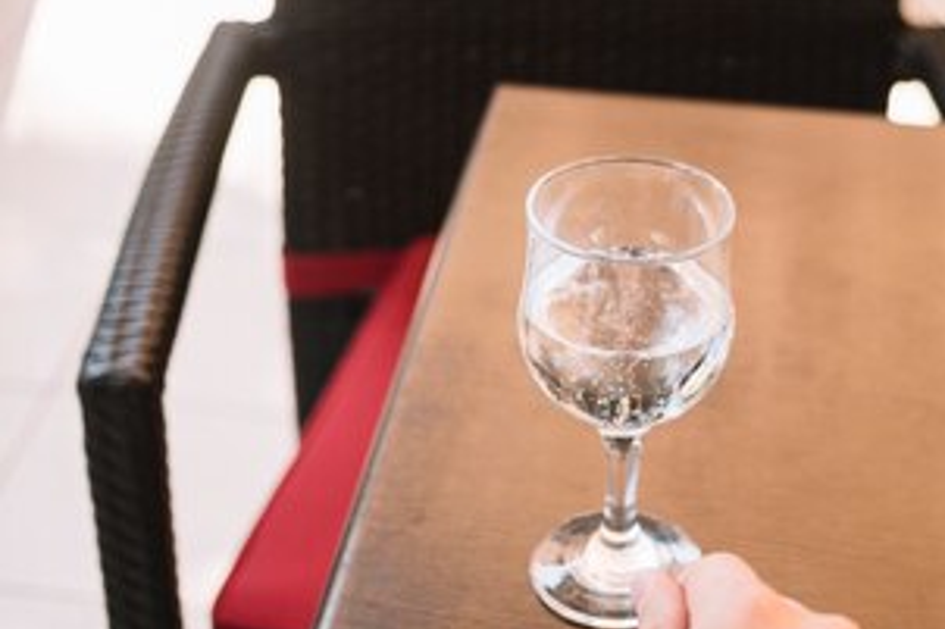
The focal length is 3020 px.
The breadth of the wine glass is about 0.07 m.
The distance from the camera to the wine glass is 1.07 m.
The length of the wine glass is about 0.17 m.
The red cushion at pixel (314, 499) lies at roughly 1.39 m from the camera.
